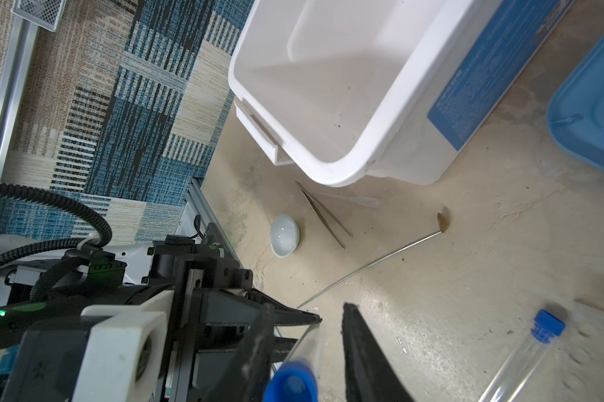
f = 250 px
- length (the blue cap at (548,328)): 2.1 centimetres
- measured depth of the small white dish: 40.9 centimetres
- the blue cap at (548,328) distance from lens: 18.5 centimetres
